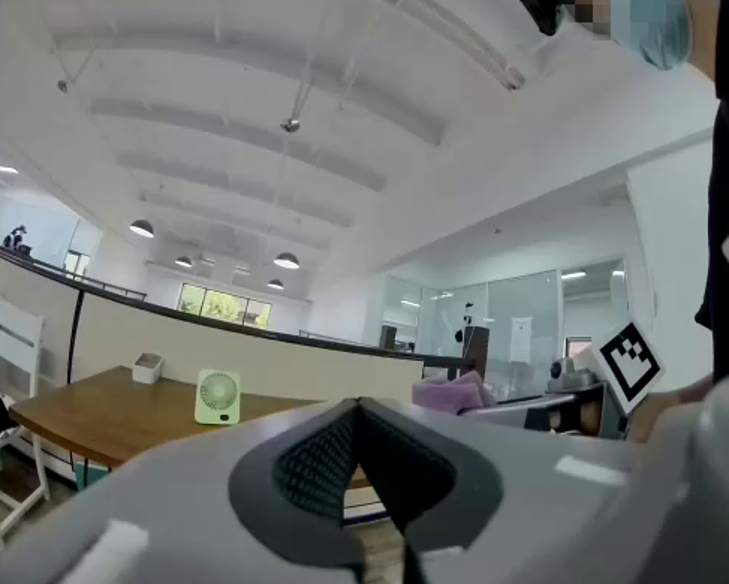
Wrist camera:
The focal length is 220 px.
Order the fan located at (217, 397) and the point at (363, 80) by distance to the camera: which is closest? fan located at (217, 397)
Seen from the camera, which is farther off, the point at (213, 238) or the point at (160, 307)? point at (213, 238)
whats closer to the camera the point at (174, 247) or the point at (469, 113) point at (469, 113)
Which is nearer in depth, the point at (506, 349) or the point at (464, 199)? point at (464, 199)
